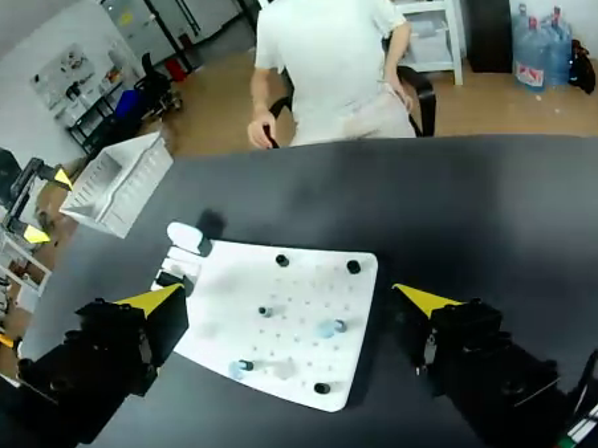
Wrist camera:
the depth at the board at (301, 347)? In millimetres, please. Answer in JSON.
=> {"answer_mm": 249}
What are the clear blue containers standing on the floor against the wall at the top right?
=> Large water bottles
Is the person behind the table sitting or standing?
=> Sitting
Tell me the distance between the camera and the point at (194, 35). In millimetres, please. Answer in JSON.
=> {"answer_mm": 3673}
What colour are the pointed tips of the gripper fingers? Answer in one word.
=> Yellow
